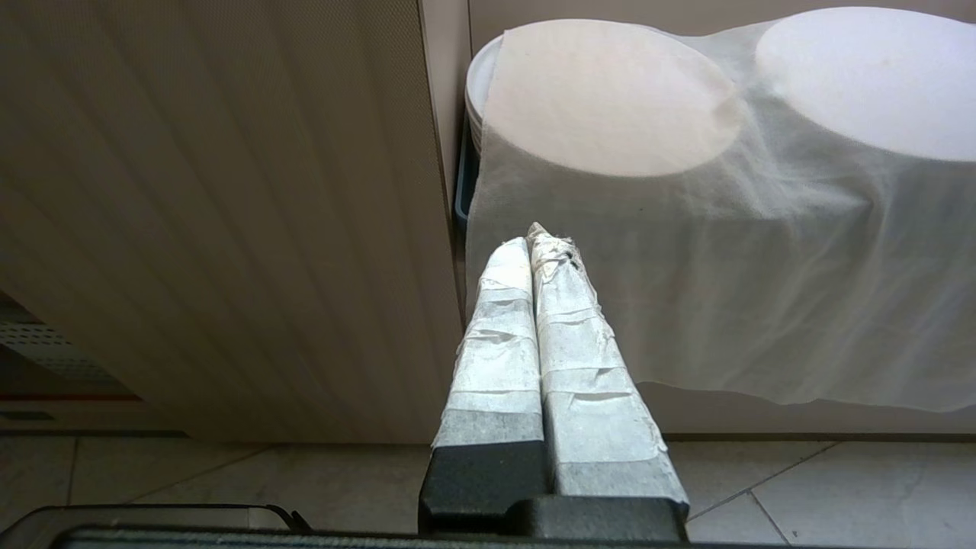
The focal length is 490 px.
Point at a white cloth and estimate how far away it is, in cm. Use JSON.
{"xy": [685, 251], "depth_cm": 39.6}
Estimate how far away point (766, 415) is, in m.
0.646
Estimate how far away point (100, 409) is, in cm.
69.5
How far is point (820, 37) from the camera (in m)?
0.478
